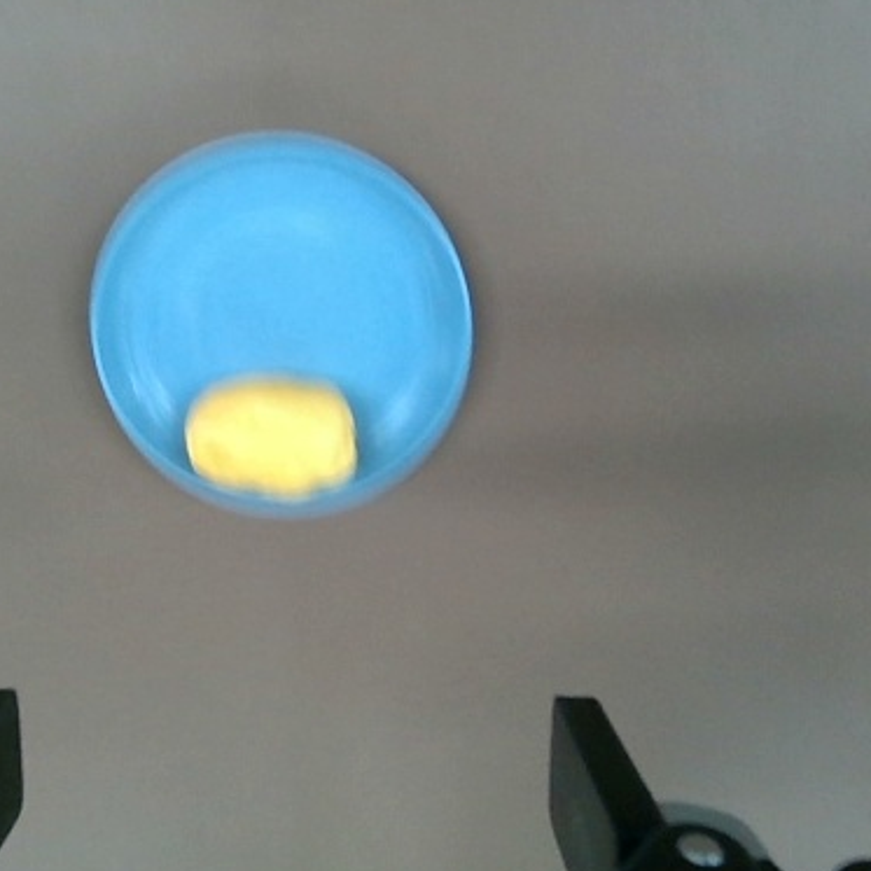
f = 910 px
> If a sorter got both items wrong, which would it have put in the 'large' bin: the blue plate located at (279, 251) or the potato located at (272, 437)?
the potato
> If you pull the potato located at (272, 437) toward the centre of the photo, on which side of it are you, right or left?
right
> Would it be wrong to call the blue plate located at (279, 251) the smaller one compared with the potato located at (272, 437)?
yes
